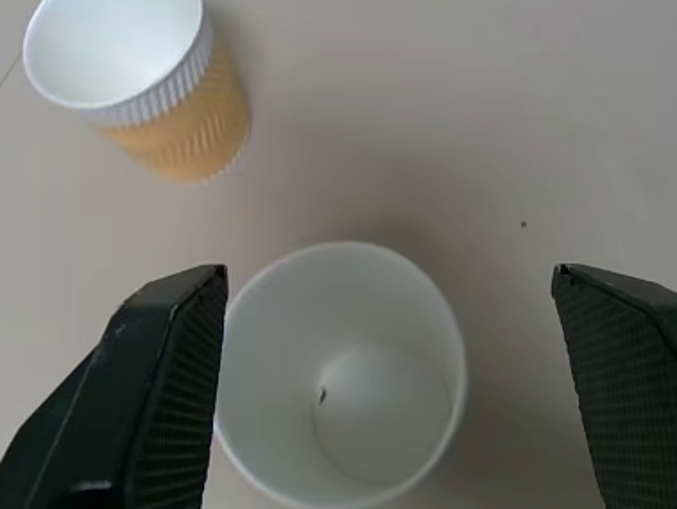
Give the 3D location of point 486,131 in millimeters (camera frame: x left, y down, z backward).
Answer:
(-62, -52, -301)

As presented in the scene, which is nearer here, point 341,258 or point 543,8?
point 341,258

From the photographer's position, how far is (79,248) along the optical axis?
0.325m

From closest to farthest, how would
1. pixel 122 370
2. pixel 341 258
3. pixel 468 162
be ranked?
pixel 122 370 < pixel 341 258 < pixel 468 162

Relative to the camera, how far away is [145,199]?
0.326m

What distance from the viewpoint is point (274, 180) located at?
31.7 cm

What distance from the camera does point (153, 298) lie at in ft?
0.264

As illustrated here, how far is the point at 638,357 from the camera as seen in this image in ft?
0.259

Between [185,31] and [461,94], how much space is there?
0.121 metres

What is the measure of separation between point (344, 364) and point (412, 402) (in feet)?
0.099

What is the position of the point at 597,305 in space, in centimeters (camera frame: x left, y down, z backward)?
(-3.3, 0.6, -9.1)

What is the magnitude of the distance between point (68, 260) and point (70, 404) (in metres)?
0.277

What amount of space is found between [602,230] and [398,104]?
0.335ft

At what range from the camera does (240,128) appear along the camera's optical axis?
315mm

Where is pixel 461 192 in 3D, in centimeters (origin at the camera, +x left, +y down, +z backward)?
(-5.1, -2.6, -29.4)

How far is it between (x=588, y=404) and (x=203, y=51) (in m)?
0.203

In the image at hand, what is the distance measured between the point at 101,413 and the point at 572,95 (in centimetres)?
27.3

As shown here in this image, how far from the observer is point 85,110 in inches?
9.72

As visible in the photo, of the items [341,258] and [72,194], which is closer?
[341,258]

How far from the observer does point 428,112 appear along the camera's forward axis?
0.310 m

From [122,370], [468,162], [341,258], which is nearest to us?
[122,370]

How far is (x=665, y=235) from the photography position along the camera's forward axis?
272 millimetres

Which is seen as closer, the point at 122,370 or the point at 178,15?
the point at 122,370
